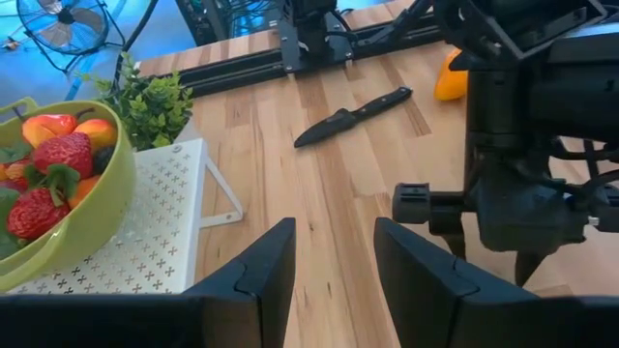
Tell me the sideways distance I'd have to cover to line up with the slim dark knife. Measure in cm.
From here, 3.8 centimetres to the right.
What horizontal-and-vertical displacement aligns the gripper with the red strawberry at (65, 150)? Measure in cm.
Correction is 16.9 centimetres to the left and 0.4 centimetres up.
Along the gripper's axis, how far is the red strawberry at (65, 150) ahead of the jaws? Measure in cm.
Looks like 9.6 centimetres.
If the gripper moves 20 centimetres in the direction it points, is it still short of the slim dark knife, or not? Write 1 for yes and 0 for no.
1
